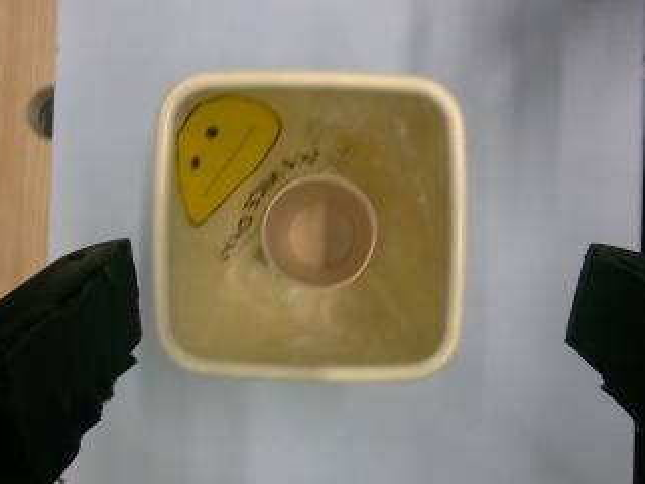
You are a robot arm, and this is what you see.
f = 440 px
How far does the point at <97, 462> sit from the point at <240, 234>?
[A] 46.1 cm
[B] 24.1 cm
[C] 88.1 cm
B
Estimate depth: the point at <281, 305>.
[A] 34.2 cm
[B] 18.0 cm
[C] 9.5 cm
A
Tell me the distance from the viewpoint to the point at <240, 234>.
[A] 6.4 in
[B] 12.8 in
B
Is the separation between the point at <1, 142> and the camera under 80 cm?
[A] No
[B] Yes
B
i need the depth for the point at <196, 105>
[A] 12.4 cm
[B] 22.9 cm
B
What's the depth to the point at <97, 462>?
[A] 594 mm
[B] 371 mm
B
